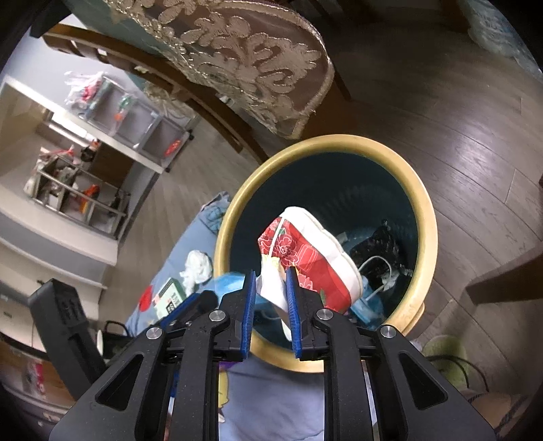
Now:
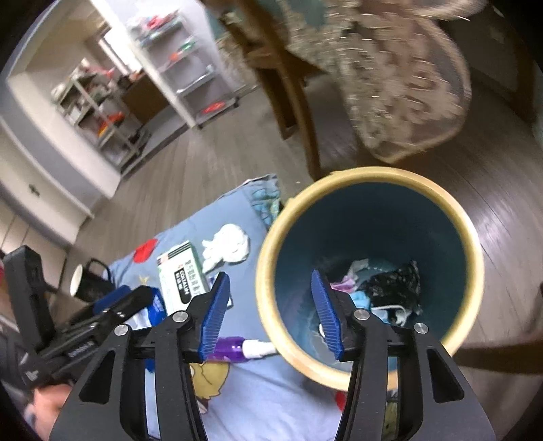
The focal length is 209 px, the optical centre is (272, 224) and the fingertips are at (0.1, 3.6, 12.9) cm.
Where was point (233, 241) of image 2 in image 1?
[197, 264]
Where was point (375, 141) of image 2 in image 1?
[271, 126]
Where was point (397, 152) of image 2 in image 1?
[296, 125]
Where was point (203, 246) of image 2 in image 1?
[181, 277]
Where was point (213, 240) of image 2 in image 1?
[185, 269]
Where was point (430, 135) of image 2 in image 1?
[311, 93]
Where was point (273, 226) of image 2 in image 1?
[218, 240]
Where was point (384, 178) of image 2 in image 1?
[300, 154]
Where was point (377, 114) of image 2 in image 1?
[253, 104]
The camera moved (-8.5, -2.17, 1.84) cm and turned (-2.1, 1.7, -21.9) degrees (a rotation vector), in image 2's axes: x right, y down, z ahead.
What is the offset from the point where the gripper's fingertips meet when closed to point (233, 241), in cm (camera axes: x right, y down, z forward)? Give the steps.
Same point in image 1: (197, 264)
Lens distortion: too large to triangulate
Depth by eye ≈ 29.1 cm
Right of the camera = (x - centre x) * depth / focal length = (233 - 272) * 29.1 / 209 = -5.4 cm
Down from the camera = (y - centre y) * depth / focal length = (241 - 224) * 29.1 / 209 = 2.4 cm
Offset = (right, down, depth) - fingertips = (-5.4, 2.4, 29.1) - (0.1, 3.6, 12.9) = (-5.5, -1.2, 16.2) cm
Between the fingers? no
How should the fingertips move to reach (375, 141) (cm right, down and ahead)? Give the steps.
Same point in image 1: (271, 126)
Lens distortion: too large to triangulate
Depth by eye ≈ 21.9 cm
Right of the camera ≈ 12.6 cm
Down from the camera ≈ -10.1 cm
Offset = (right, down, depth) - fingertips = (12.6, -10.1, 21.9) - (0.1, 3.6, 12.9) = (12.5, -13.7, 9.0) cm
Between the fingers? no
